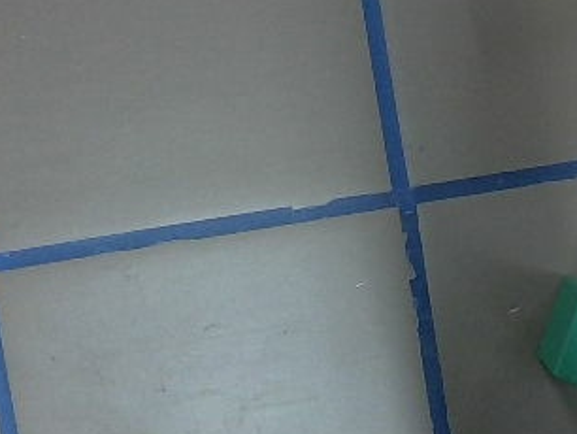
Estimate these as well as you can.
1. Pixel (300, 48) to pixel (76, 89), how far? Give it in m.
I get 0.124 m.
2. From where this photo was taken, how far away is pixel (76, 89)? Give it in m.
0.497 m, roughly.
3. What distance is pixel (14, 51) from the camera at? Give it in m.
0.499 m.
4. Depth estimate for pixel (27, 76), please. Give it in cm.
Pixel (27, 76) sits about 49.9 cm away.
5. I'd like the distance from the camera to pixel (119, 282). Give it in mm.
503 mm, roughly.
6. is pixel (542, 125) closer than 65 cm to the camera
Yes
